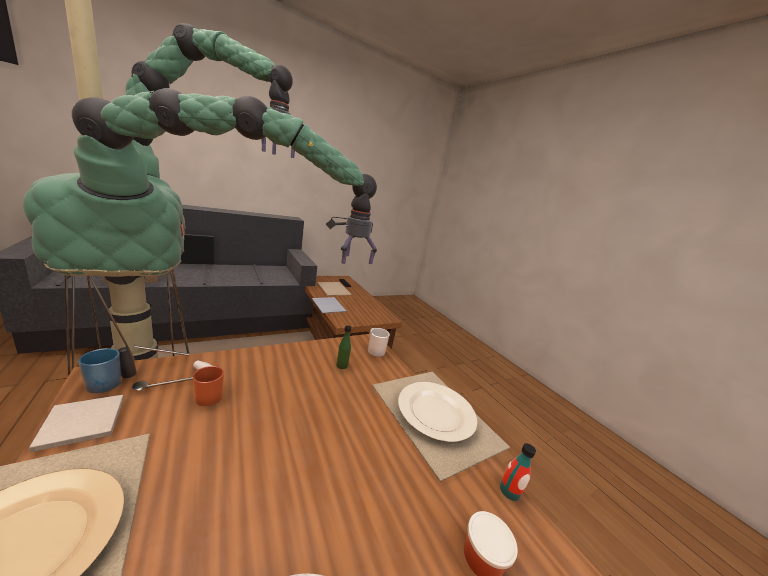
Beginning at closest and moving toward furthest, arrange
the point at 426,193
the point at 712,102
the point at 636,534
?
the point at 636,534 < the point at 712,102 < the point at 426,193

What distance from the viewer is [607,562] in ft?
4.307

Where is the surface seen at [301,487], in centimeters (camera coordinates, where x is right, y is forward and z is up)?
(-18.7, 65.3, -45.3)

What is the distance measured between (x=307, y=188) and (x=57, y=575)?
2.935 metres

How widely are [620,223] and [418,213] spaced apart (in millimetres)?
2149

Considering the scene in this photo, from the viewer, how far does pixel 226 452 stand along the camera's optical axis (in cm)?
69.7

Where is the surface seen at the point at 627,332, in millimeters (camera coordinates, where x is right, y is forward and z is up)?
(1769, 2087, -323)

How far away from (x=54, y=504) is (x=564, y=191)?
3117mm

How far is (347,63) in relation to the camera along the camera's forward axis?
2720 millimetres

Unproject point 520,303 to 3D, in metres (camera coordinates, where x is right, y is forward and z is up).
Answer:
(1.331, 2.802, -0.151)

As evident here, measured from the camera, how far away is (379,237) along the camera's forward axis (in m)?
3.606

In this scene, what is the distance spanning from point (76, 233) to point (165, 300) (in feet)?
4.686

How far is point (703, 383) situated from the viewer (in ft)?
5.805

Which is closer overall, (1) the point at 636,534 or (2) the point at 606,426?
(1) the point at 636,534

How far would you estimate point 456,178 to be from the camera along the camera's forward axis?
11.459 feet

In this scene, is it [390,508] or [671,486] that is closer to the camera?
[390,508]

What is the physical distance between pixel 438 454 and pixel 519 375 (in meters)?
2.220

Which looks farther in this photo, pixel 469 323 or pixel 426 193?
pixel 426 193

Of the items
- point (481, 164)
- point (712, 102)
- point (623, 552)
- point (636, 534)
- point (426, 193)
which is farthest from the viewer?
point (426, 193)

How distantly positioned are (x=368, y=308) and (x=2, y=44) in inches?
111.22

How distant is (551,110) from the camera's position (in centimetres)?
252.0

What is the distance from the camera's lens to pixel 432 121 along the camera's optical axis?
3.367 meters

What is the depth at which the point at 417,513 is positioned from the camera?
646 mm
